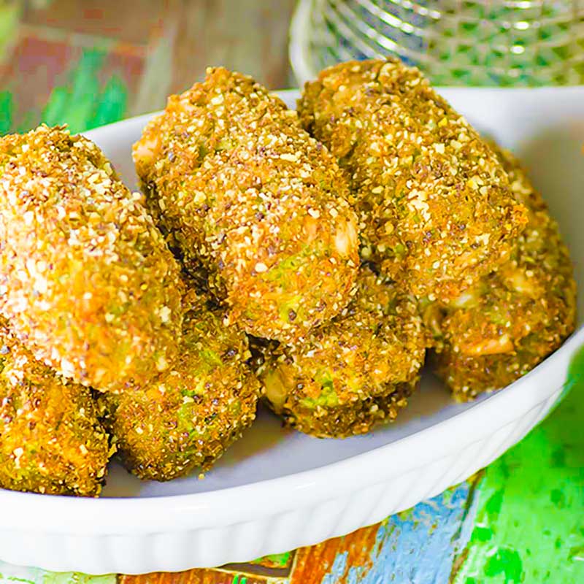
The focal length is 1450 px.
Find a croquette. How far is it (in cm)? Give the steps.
Location: (252, 205)
Edge pixels: (184, 93), (324, 321)
Apparent size = √((324 - 184)² + (321 - 93)²) = 268 px
Actual size ≈ 7.0 cm
Distance = focal length × actual size / apparent size = 1450 × 7.0 / 268 = 37.9 cm
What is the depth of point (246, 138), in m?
0.39
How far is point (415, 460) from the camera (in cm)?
37.0
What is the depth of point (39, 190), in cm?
36.1
